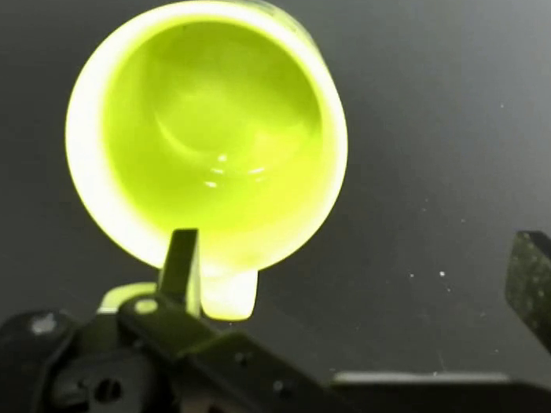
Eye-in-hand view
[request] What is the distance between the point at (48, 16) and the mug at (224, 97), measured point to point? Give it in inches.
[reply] about 3.4 inches
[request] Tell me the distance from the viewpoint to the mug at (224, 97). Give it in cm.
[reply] about 26.0 centimeters
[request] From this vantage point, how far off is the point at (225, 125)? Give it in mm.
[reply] about 265 millimeters
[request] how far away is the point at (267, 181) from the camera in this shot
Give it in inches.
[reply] about 10.1 inches
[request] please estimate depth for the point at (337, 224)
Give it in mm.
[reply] about 285 millimeters
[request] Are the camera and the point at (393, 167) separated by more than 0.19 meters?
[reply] yes
